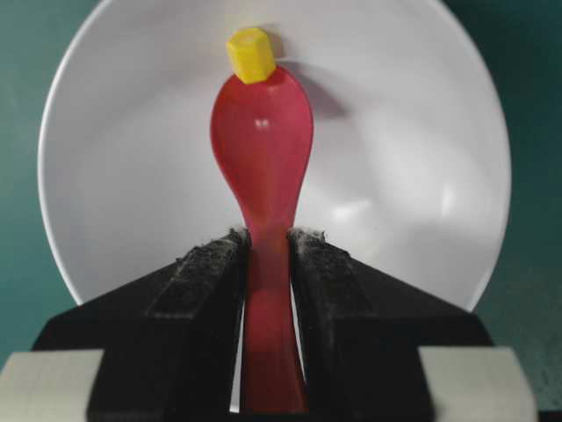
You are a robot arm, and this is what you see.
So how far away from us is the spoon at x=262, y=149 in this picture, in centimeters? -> Around 17.7 centimeters
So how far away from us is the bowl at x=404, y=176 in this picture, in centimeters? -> Around 20.9 centimeters
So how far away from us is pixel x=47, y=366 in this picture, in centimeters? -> Around 7.6 centimeters
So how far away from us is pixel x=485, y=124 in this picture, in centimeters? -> Around 16.6 centimeters
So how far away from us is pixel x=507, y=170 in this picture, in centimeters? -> Around 16.3 centimeters
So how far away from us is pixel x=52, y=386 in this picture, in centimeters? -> Around 7.5 centimeters
